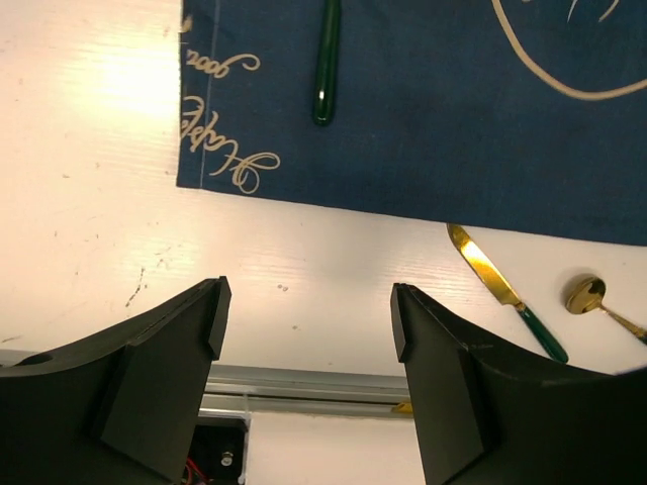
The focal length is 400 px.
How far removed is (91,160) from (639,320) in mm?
507

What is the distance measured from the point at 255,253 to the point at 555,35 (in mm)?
281

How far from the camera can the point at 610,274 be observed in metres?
0.361

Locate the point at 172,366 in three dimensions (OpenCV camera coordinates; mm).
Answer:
(-40, 32, 105)

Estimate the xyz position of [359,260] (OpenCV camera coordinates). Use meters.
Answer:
(0.030, 0.012, 0.339)

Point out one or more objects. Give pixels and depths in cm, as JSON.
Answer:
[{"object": "green-handled fork", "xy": [326, 71], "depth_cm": 28.2}]

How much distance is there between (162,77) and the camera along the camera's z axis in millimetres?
282

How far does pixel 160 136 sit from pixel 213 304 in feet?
0.662

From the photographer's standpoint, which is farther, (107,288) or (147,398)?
(107,288)

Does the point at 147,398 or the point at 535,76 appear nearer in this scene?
the point at 147,398

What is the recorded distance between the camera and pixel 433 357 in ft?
0.331

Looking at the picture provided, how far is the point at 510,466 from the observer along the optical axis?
6.5 cm

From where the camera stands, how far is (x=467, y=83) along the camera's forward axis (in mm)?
294

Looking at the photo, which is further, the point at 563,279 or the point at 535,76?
the point at 563,279

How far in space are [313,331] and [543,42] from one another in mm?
292

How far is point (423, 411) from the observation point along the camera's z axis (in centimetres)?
11.2

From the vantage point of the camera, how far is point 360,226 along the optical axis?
32.9 centimetres

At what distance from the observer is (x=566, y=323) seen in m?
0.376
